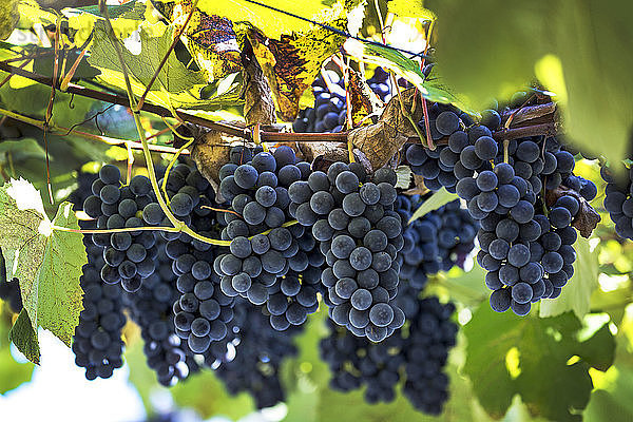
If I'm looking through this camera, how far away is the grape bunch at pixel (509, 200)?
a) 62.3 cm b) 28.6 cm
a)
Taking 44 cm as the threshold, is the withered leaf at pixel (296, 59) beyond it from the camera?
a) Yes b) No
a)
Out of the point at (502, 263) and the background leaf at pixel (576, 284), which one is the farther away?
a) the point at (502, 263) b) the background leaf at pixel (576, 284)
b)
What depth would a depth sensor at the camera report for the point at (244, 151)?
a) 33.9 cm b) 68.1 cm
b)
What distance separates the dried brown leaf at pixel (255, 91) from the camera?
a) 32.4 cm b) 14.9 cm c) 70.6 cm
c)
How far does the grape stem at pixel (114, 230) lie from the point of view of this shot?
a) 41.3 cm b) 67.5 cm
b)
